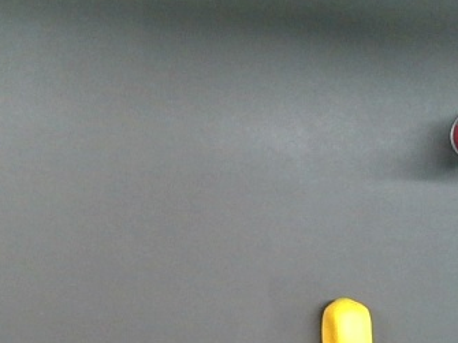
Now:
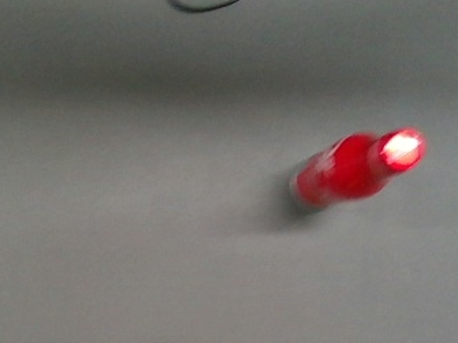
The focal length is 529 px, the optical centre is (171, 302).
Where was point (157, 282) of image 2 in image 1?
[305, 216]
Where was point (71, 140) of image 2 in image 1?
[240, 69]
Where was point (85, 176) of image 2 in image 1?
[248, 107]
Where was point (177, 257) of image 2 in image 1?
[327, 194]
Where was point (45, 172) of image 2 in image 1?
[211, 99]
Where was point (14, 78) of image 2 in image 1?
[192, 4]
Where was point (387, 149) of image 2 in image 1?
out of view
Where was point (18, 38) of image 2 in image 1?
out of view
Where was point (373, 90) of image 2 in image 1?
out of view
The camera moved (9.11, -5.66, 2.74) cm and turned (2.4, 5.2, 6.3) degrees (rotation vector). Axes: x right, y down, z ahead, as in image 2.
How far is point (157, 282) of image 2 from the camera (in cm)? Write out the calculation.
Match in image 1: (305, 216)
Lens distortion: small
Without the rotation = (305, 216) rotated by (-2.4, -5.2, -6.3) degrees = (246, 229)
Parallax in x = 246 − 157 = 89 px
Pixels from centre = 246 − 171 = 75 px
Depth = (focal length × move right − pixels from centre × move ahead) / parallax = (529 × 9.11 − 75 × 2.74) / 89 = (4819.19 − 205.5) / 89 = 4613.69 / 89 = 51.8 cm
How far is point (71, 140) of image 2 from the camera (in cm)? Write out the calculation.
Match in image 1: (240, 69)
Lens distortion: small
Without the rotation = (240, 69) rotated by (-2.4, -5.2, -6.3) degrees = (167, 93)
Parallax in x = 167 − 71 = 96 px
Pixels from centre = 167 − 171 = -4 px
Depth = (focal length × move right − pixels from centre × move ahead) / parallax = (529 × 9.11 − (-4) × 2.74) / 96 = (4819.19 − (-10.96)) / 96 = 4830.15 / 96 = 50.3 cm
